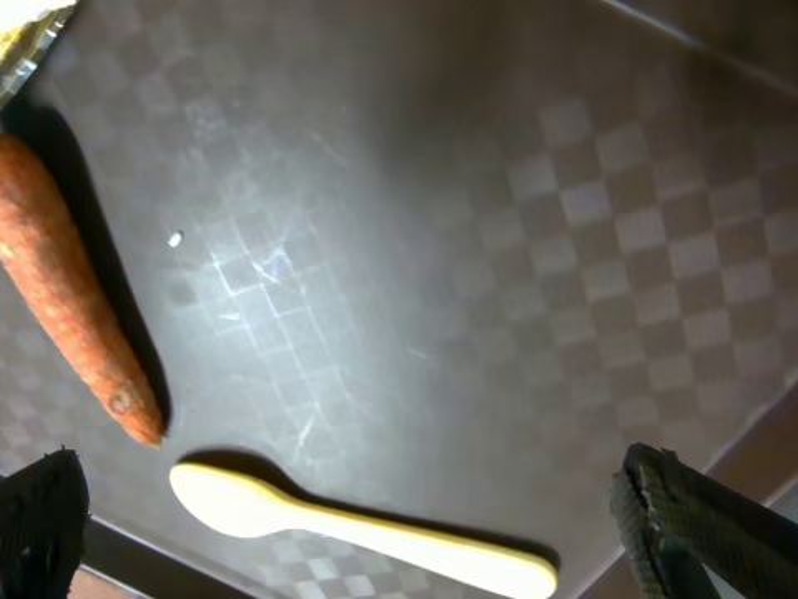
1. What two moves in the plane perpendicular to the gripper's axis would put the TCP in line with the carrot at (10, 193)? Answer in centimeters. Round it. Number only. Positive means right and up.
[-10, 3]
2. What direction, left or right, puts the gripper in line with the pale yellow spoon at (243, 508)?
left
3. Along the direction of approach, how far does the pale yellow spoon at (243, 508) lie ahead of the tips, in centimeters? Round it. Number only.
9
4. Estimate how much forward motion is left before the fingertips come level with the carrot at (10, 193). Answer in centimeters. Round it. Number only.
9
